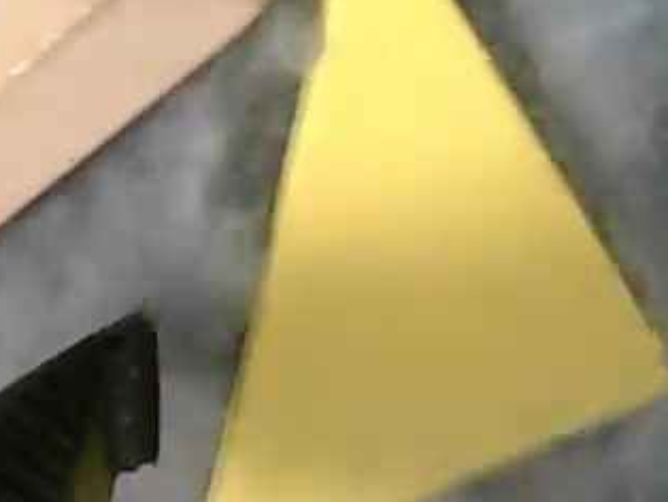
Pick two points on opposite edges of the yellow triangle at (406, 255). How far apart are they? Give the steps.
Physical size ≈ 4.1 cm
Edges: (274, 225), (637, 308)
Apparent size = √((637 − 274)² + (308 − 225)²) = 372 px
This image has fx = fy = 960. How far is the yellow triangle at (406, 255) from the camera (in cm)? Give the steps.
Depth = focal length × physical size / apparent size = 960 × 4.1 / 372 = 10.6 cm
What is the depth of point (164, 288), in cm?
11.5
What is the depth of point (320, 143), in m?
0.099
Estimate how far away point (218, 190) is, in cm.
10.9
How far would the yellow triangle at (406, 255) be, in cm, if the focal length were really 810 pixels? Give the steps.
Depth = focal length × physical size / apparent size = 810 × 4.1 / 372 = 8.9 cm
